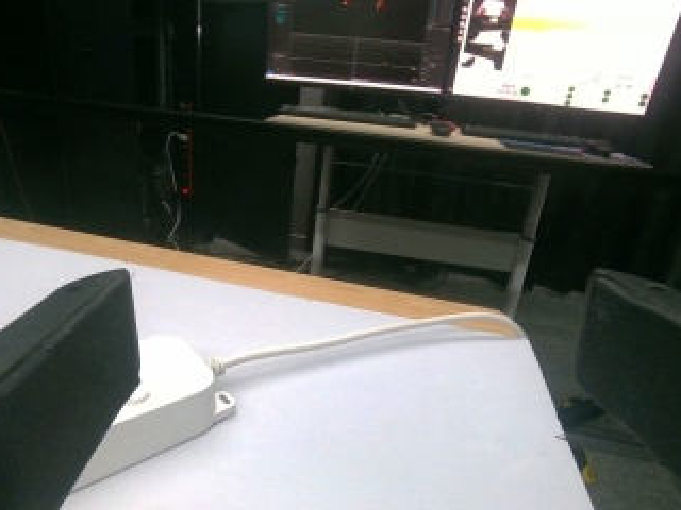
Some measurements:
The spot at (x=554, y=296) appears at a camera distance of 211 cm.
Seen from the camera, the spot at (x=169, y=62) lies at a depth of 189 cm.
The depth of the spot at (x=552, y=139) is 135 cm.
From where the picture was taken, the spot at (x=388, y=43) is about 154 cm away.
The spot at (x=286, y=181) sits 200 cm from the camera.
